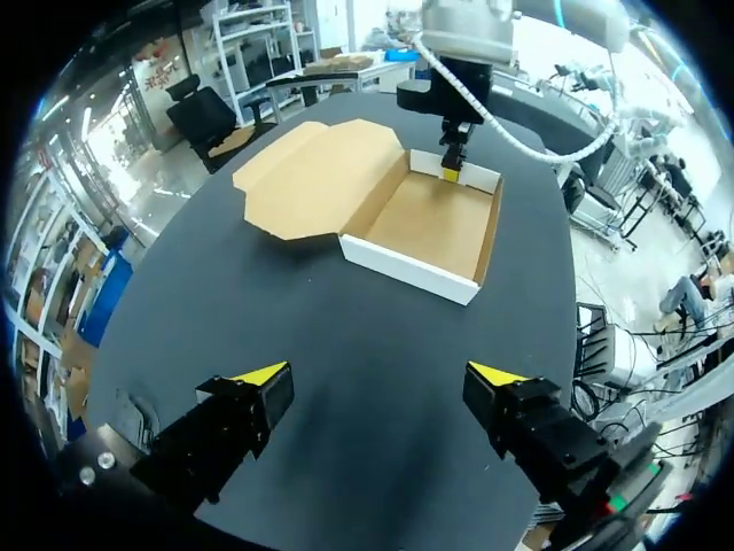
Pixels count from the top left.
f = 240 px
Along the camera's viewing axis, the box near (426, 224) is 0.30 m out.
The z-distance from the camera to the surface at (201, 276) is 0.27 m.
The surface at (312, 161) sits 0.29 m from the camera.
